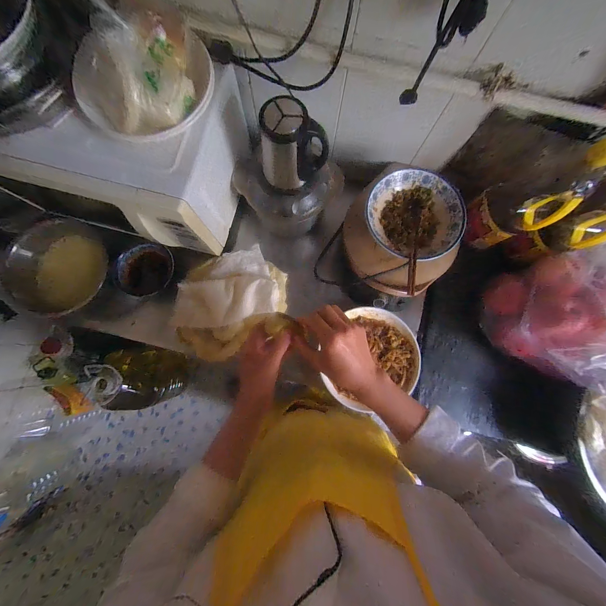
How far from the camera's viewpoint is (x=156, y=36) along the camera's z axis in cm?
36.7

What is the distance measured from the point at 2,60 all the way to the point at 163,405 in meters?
1.362

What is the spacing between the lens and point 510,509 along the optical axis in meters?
0.291

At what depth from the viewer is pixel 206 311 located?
1.974ft

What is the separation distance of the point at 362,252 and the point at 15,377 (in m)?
1.555

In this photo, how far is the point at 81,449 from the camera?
1.271 metres

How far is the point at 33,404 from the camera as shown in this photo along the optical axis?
1205mm

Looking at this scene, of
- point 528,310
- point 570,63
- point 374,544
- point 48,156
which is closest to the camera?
point 374,544

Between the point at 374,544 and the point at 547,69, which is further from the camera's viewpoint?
the point at 547,69

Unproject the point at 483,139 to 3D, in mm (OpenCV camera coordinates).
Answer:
(386, -350, 544)

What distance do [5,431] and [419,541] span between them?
5.248 feet

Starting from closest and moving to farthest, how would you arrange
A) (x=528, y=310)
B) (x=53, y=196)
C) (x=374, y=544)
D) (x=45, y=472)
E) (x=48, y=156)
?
(x=374, y=544) < (x=48, y=156) < (x=528, y=310) < (x=53, y=196) < (x=45, y=472)

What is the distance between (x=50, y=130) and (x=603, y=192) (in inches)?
40.86

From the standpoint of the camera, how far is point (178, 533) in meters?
0.318

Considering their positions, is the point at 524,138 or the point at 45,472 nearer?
the point at 524,138

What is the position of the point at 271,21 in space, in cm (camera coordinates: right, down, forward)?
(-5.2, -46.5, 42.2)

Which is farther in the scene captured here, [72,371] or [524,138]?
[72,371]

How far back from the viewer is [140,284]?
0.677m

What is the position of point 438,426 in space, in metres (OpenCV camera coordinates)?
(0.189, 0.172, 0.354)

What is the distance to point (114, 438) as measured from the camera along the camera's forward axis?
1.321m

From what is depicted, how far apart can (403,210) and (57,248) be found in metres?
0.864

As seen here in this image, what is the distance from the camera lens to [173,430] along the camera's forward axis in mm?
1369

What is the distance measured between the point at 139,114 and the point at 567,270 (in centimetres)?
84.5
